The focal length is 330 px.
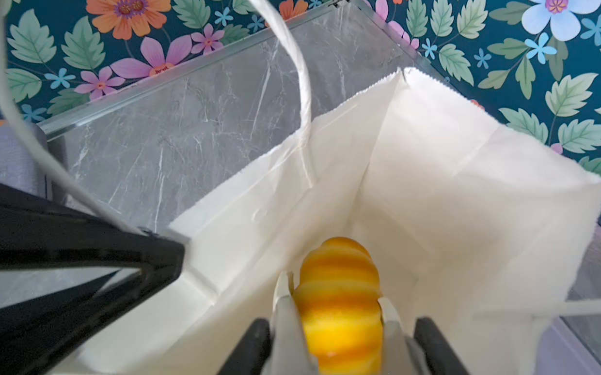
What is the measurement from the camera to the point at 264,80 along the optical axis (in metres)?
0.508

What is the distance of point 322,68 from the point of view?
20.44 inches

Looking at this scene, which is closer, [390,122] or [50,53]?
[390,122]

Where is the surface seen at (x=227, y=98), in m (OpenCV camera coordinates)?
(-0.106, -0.128, 0.492)

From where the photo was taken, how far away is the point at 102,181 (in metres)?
0.434

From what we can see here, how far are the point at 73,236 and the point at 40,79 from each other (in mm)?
472

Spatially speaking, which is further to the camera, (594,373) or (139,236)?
(594,373)

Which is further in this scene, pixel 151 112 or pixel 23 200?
pixel 151 112

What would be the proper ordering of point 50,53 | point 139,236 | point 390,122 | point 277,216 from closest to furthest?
point 139,236 < point 277,216 < point 390,122 < point 50,53

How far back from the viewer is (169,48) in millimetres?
515

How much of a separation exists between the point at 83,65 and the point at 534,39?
612 mm

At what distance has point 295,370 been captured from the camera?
0.076m

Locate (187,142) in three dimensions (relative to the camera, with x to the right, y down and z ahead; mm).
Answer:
(-151, -61, 460)

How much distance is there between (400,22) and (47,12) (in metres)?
0.513

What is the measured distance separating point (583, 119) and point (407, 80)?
37.2cm

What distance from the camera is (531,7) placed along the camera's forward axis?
0.363m

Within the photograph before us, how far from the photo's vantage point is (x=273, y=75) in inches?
20.24

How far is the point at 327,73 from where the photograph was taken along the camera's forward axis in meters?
0.515

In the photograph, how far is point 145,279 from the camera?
13.2cm

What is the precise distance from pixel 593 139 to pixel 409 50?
301 mm

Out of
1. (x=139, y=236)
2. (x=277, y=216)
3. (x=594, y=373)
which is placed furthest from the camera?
(x=594, y=373)

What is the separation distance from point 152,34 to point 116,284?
458mm

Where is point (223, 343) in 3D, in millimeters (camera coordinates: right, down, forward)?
(-38, 73, 181)
